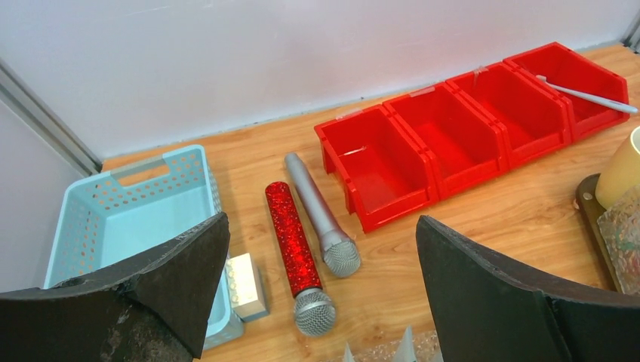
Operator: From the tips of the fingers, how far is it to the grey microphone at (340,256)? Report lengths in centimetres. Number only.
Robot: 27.7
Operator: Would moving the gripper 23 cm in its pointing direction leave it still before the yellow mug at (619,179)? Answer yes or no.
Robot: No.
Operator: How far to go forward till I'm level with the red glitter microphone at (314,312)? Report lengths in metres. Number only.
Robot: 0.038
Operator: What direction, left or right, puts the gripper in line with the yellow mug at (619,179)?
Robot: right
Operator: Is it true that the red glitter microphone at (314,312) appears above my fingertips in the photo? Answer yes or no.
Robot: No.
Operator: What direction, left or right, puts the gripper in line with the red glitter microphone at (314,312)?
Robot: left
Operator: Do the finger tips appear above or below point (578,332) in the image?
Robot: Above.
